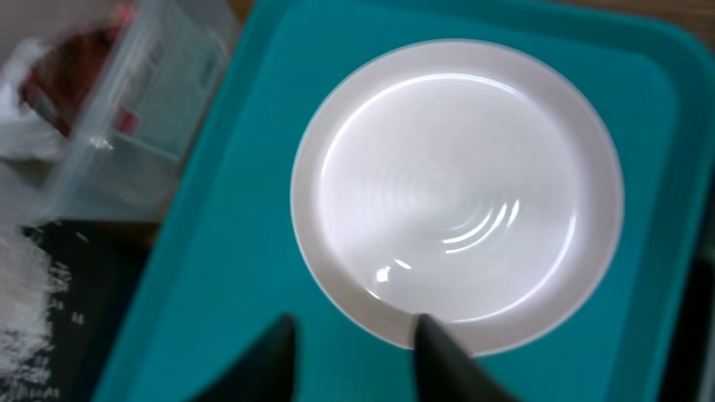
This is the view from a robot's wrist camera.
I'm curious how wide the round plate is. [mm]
192 millimetres wide.

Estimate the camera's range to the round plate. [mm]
227 millimetres.

